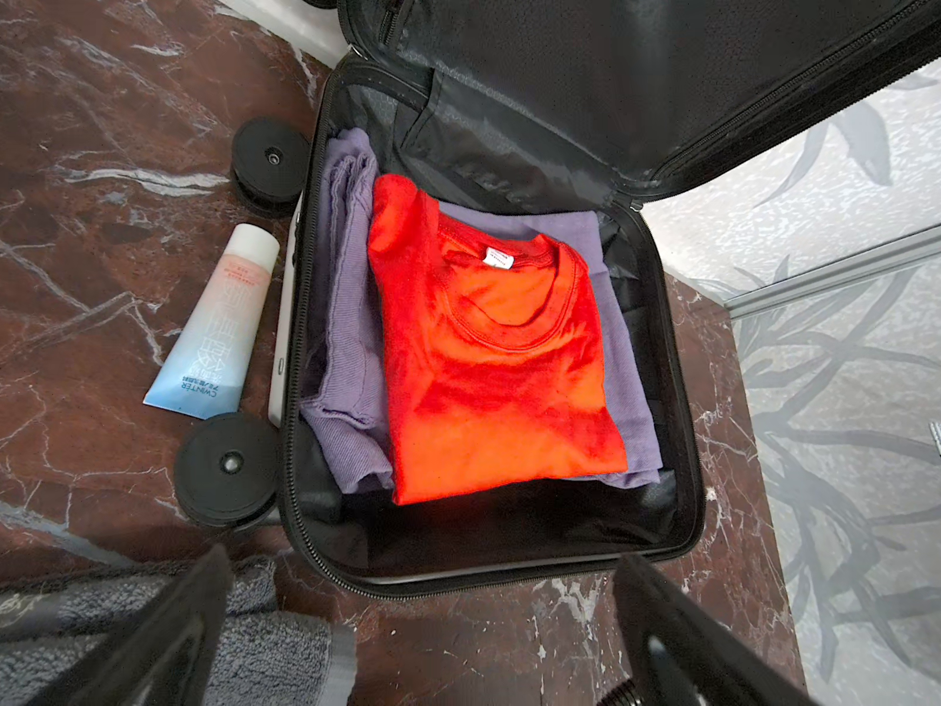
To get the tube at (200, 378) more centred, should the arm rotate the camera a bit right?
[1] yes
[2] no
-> [2] no
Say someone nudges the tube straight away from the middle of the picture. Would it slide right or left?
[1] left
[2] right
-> [1] left
